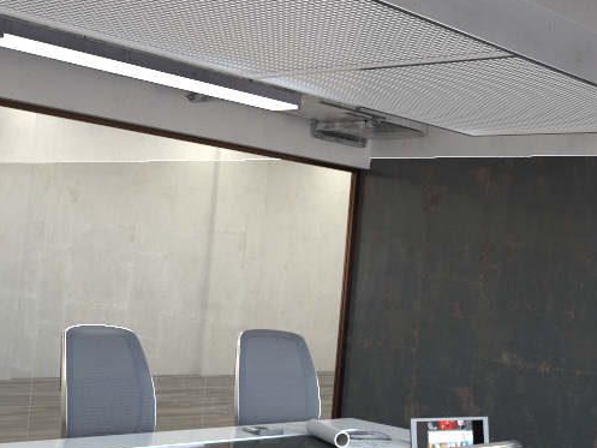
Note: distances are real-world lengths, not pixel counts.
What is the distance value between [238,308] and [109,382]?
3.91 metres

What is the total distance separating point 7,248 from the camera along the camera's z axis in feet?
23.5

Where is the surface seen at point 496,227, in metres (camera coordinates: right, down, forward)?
(1.61, 0.03, 8.57)

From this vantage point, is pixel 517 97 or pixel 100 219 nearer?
pixel 517 97

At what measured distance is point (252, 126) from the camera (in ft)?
28.0

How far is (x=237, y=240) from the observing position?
863 centimetres

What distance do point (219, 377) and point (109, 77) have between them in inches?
101

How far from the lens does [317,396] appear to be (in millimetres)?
5540

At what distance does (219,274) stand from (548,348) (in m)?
2.64

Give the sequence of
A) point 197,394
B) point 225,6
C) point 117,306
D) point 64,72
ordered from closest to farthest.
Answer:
point 225,6
point 64,72
point 117,306
point 197,394

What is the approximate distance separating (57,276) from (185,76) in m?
2.28

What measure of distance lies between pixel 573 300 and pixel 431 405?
1.59m

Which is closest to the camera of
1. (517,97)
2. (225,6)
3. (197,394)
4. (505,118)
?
(225,6)

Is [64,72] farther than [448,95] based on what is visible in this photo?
Yes

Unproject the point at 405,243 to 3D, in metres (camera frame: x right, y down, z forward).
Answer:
(0.93, 0.17, 9.22)

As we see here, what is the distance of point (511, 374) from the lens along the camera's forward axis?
835 cm

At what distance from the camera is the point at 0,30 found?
5.00m

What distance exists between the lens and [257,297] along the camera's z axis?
347 inches

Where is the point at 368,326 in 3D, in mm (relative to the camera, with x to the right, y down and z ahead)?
(619, 905, 9420)

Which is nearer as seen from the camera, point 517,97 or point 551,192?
point 517,97

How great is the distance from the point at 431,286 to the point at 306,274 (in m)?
1.09

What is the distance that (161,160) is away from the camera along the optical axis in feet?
26.4

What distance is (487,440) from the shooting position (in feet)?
12.2
